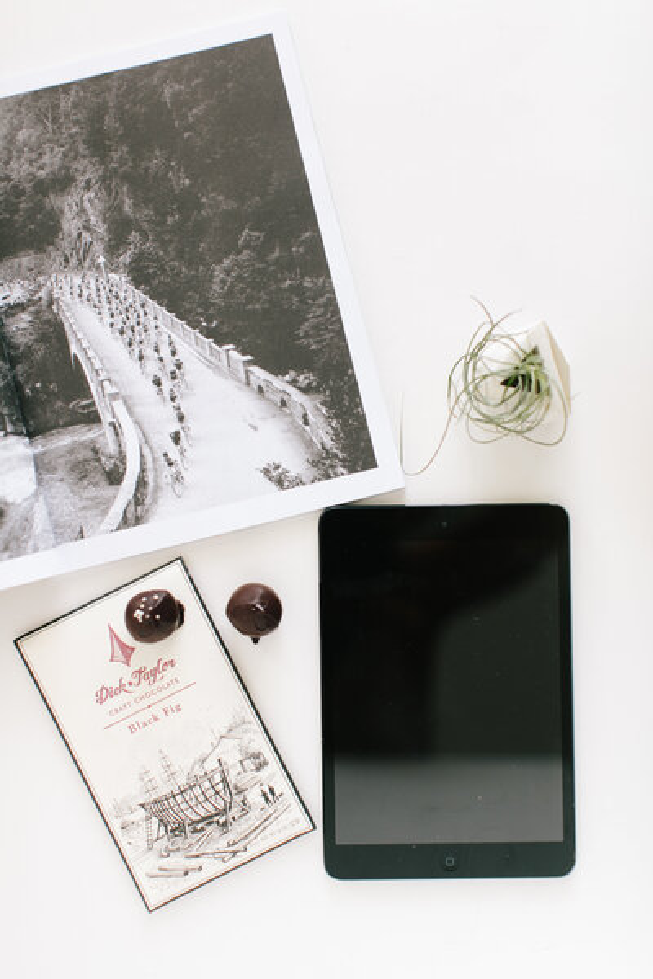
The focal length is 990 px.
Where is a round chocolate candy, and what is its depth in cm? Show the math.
Position in the image: (253, 609)
Edges: (248, 581), (257, 642)
Span in pixels = √((257 − 248)² + (642 − 581)²) = 62 px
Actual span ≈ 3.2 cm
Distance = focal length × actual span ÷ span in pixels = 990 × 3.2 ÷ 62 = 51.1 cm
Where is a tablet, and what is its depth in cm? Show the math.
Position in the image: (448, 691)
Edges: (444, 508), (448, 877)
Span in pixels = √((448 − 444)² + (877 − 508)²) = 369 px
Actual span ≈ 20.0 cm
Distance = focal length × actual span ÷ span in pixels = 990 × 20.0 ÷ 369 = 53.7 cm
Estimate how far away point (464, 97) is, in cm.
53.2
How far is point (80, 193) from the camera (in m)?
0.54
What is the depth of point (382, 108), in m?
0.53
